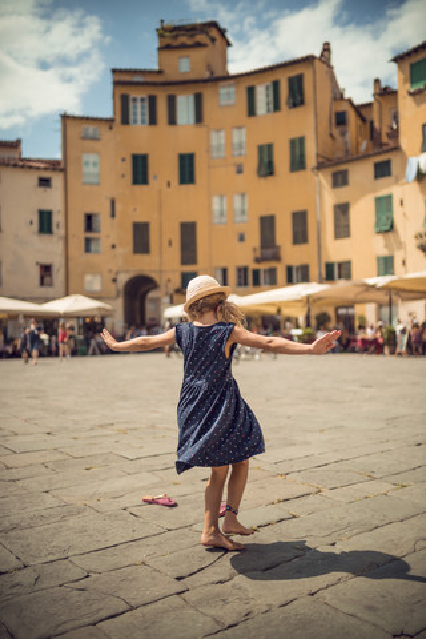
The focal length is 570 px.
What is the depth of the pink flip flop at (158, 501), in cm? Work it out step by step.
Edge pixels: (142, 498), (177, 503)
True span: about 22.3 cm
Span in pixels = sqrt((177 - 142)^2 + (503 - 498)^2) = 35 px
Depth = focal length * true span / span in pixels = 570 * 22.3 / 35 = 363.2 cm
